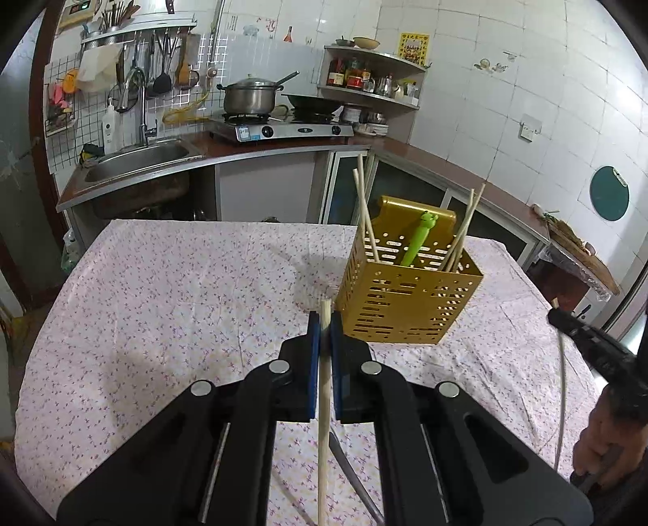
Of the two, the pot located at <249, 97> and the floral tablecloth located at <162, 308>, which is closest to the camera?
The floral tablecloth.
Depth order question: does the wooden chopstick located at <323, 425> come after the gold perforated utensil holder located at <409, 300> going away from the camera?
No.
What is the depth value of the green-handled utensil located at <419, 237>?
Approx. 28.0 centimeters.
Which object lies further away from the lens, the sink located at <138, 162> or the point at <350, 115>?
The point at <350, 115>.
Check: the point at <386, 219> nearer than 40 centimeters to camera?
Yes.
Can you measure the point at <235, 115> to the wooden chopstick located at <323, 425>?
Approx. 120.2 centimeters.
